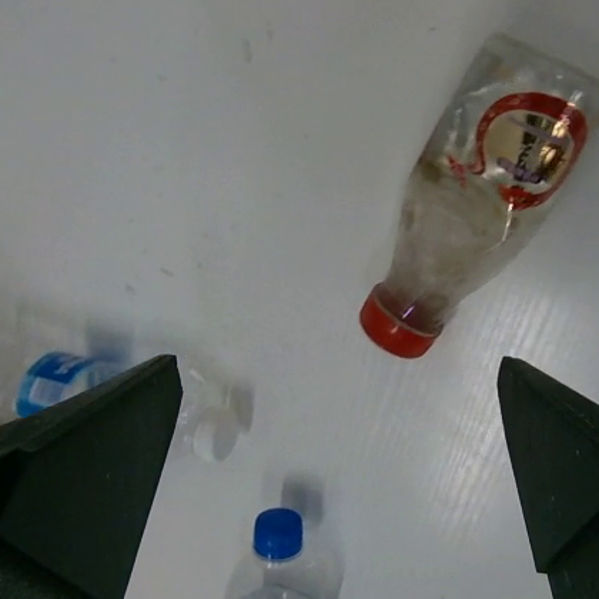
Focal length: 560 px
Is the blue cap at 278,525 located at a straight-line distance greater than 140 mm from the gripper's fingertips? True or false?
true
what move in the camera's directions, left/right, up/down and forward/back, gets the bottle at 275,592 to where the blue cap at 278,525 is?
3 mm to the right / 45 mm up / 9 mm back
